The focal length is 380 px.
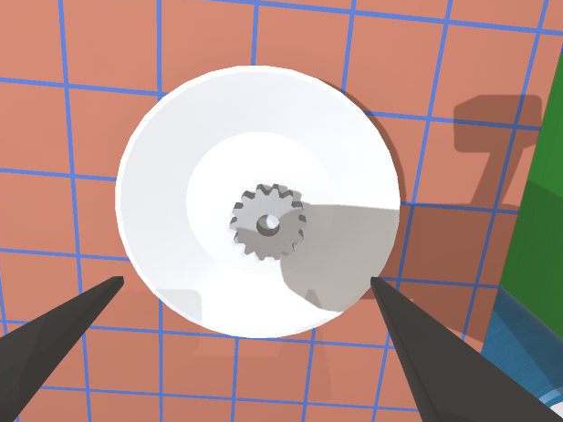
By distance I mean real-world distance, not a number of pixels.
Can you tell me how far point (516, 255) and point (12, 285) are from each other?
840 mm

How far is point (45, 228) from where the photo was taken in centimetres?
25.6

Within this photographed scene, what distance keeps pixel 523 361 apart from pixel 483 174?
167 millimetres

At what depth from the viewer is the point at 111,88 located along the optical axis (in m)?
0.230

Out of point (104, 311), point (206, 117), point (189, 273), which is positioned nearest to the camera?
point (206, 117)

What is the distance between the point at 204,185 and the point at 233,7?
0.342ft

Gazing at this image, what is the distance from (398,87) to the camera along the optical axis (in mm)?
229

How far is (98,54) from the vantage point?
225 mm

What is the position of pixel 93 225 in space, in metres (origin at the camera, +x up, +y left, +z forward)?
(-0.010, 0.123, 0.255)

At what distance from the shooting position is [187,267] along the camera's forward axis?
0.251m

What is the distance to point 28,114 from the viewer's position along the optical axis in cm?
23.5

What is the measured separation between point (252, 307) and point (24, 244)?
157 millimetres

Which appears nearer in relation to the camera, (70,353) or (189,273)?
(189,273)

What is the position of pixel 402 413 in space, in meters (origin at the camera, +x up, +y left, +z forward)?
(-0.157, -0.094, 0.297)

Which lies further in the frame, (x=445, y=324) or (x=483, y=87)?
(x=445, y=324)

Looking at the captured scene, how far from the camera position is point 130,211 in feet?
0.757

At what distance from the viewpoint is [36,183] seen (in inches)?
9.73
